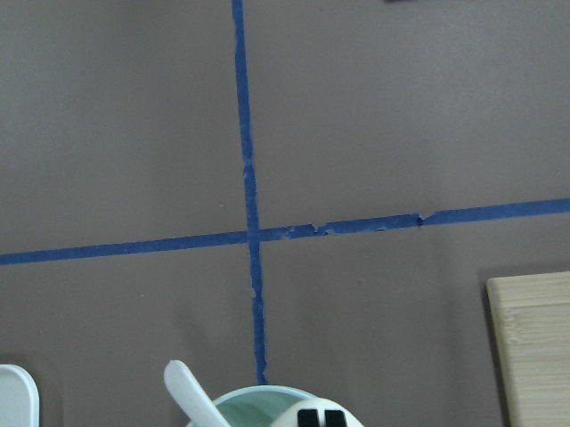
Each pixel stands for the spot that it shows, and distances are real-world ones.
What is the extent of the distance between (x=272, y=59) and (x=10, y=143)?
10.57 inches

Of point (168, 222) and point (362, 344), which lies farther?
point (168, 222)

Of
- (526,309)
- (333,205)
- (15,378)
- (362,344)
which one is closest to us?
(526,309)

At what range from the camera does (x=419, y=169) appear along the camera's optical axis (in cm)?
30.9

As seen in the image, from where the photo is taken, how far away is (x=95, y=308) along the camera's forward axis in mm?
350

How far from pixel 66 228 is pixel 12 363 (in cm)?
12.7

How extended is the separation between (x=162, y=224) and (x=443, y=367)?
24.3 cm

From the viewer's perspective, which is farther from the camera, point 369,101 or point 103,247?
point 103,247

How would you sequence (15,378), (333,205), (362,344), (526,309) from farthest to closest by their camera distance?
(15,378)
(333,205)
(362,344)
(526,309)

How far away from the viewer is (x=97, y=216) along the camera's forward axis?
36.3 centimetres

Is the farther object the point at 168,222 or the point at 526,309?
the point at 168,222

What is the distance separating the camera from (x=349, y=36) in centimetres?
33.8

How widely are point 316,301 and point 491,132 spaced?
179 mm

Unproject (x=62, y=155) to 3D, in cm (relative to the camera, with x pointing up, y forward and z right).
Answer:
(5.3, 38.3, -20.8)

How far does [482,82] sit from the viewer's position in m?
0.309

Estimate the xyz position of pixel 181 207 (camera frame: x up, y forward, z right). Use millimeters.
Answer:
(4, 347, -88)

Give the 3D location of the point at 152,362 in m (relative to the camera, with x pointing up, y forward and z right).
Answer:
(-0.121, 0.330, -0.107)

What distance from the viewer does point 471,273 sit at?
289 mm

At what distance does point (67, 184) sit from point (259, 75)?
20.1 cm

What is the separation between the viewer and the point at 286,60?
347 millimetres

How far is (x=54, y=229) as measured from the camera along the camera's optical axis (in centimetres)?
37.2

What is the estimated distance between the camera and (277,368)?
308mm

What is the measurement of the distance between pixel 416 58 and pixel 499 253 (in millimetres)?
161
